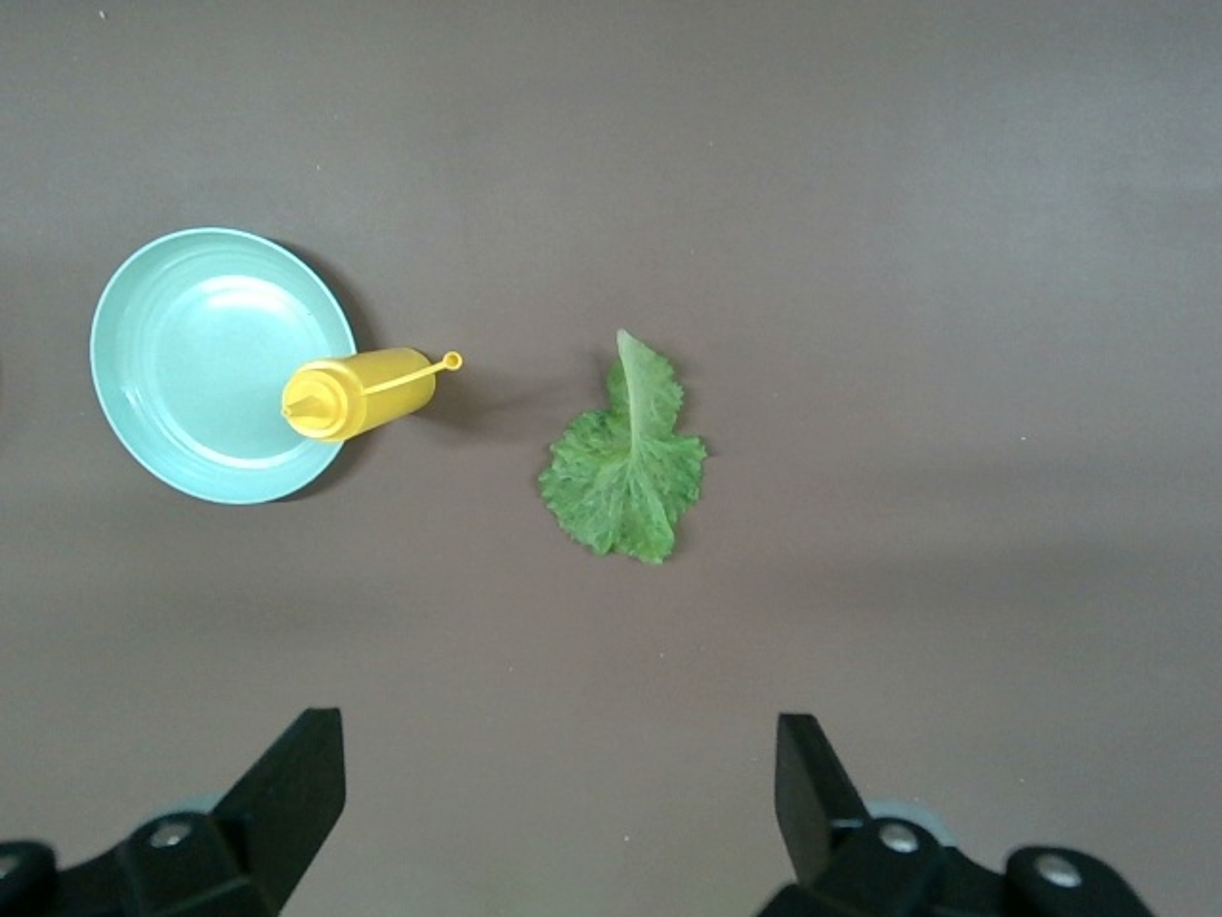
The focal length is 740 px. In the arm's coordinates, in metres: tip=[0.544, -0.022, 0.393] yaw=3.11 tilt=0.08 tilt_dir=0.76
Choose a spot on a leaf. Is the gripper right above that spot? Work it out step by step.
Leaf: at (621, 478)
Going straight down, the gripper lands at: (625, 453)
Offset right in the image ~ -0.003 m
Offset up in the image ~ -0.019 m
Image right, in the arm's axes = (cos(yaw), sin(yaw)) = (cos(3.11), sin(3.11)) = (-1.000, 0.032)
Image up, in the arm's axes = (-sin(yaw), cos(yaw)) = (-0.032, -1.000)
Move = offset right * image right + offset up * image up = -0.003 * (-1.000, 0.032) + (-0.019) * (-0.032, -1.000) = (0.004, 0.019) m
Goal = tip + move = (0.544, -0.022) + (0.004, 0.019) = (0.548, -0.003) m
Length of the move = sqrt(0.004**2 + 0.019**2) = 0.019 m
Lined up (within 0.02 m)? 0.019 < 0.02, so yes
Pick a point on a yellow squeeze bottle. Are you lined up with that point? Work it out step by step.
Yellow squeeze bottle: at (346, 396)
Going straight down, the gripper lands at: (625, 453)
Offset right in the image ~ -0.149 m
Offset up in the image ~ 0.053 m
Image right, in the arm's axes = (cos(yaw), sin(yaw)) = (cos(3.11), sin(3.11)) = (-1.000, 0.032)
Image up, in the arm's axes = (-sin(yaw), cos(yaw)) = (-0.032, -1.000)
Move = offset right * image right + offset up * image up = -0.149 * (-1.000, 0.032) + 0.053 * (-0.032, -1.000) = (0.147, -0.058) m
Goal = tip + move = (0.544, -0.022) + (0.147, -0.058) = (0.691, -0.080) m
Length of the move = sqrt(0.147**2 + (-0.058)**2) = 0.158 m
Lined up (within 0.02 m)? 0.158 >= 0.02, so no
